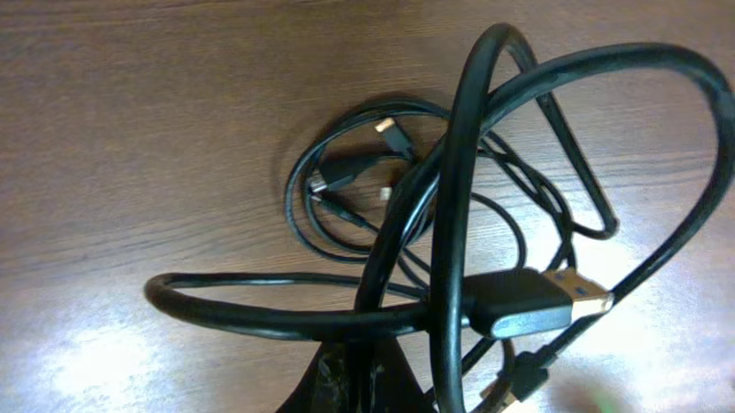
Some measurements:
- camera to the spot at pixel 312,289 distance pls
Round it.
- ~32cm
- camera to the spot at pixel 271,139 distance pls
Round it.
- ~27cm
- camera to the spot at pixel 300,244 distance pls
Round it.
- ~30cm
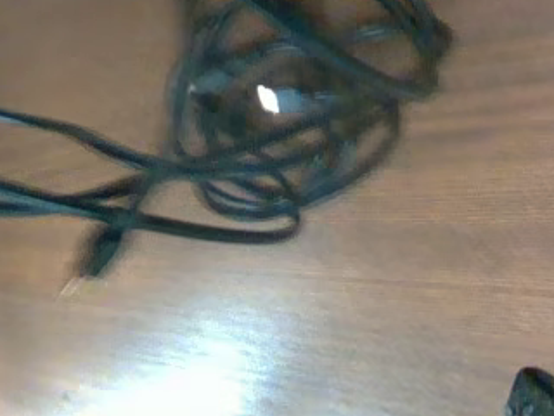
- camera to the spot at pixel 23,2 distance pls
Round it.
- ~45cm
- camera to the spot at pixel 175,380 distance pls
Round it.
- ~39cm
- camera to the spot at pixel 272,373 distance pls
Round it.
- ~34cm
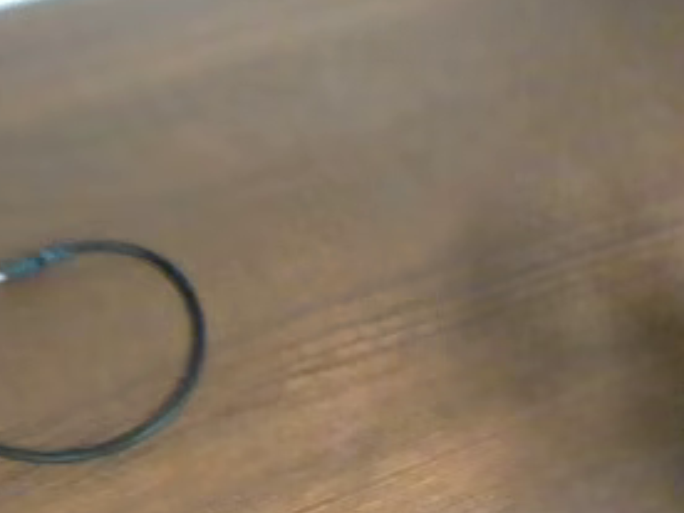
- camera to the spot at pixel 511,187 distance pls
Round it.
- ~58cm
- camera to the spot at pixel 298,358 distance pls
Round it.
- ~47cm
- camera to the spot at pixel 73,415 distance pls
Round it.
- ~43cm
